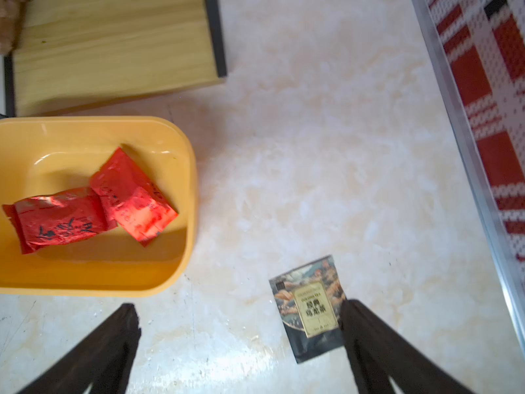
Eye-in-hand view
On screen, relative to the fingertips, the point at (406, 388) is lower.
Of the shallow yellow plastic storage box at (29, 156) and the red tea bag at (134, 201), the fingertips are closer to the red tea bag.
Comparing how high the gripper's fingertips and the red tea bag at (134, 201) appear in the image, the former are lower.
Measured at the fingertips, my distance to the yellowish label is 20 cm.
